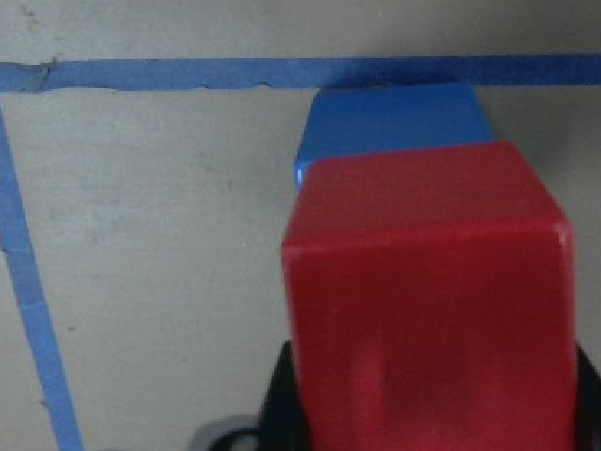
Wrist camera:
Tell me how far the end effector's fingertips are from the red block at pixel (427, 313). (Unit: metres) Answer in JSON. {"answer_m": 0.048}
